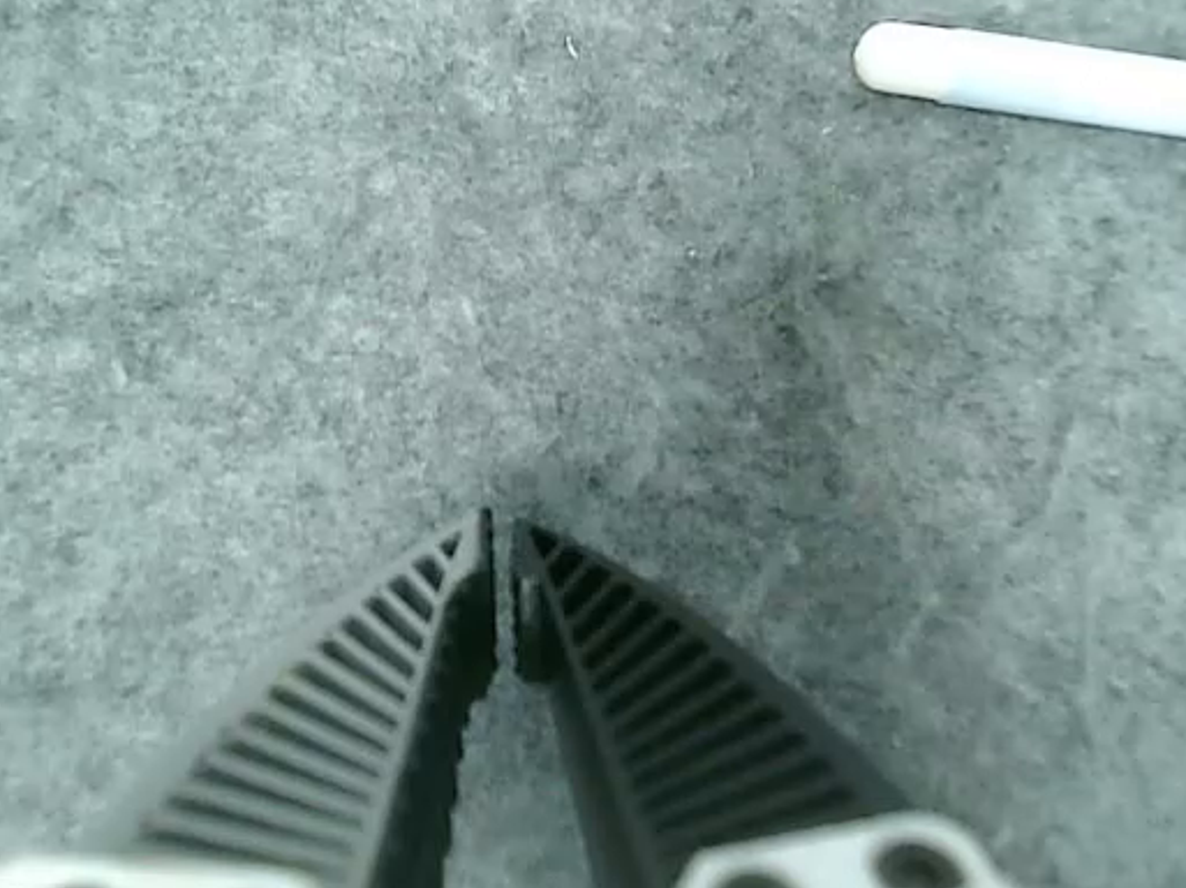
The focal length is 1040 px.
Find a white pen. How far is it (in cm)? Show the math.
Pixel: (1080, 79)
Edges: (1085, 124), (1096, 48)
Size in the image = √((1096 - 1085)² + (124 - 48)²) = 77 px
Actual size ≈ 1.3 cm
Distance from the camera = focal length · actual size / size in the image = 1040 · 1.3 / 77 = 17.6 cm
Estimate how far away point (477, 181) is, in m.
0.168
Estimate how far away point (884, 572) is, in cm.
15.6
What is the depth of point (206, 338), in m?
0.158
